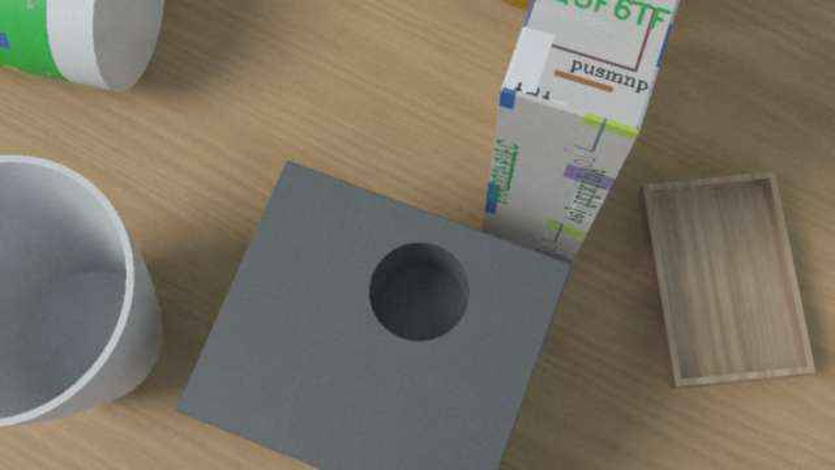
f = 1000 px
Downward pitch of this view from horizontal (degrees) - 75 deg
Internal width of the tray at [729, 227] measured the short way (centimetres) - 4 cm
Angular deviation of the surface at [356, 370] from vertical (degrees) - 90 deg
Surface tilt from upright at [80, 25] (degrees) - 48 deg
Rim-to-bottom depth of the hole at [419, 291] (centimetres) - 3 cm
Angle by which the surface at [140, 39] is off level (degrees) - 90 deg
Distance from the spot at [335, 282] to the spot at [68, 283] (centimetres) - 12 cm
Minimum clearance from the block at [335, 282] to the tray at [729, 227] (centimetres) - 4 cm
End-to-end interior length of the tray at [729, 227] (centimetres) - 6 cm
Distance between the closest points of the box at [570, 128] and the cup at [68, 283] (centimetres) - 10 cm
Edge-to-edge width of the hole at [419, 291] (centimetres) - 3 cm
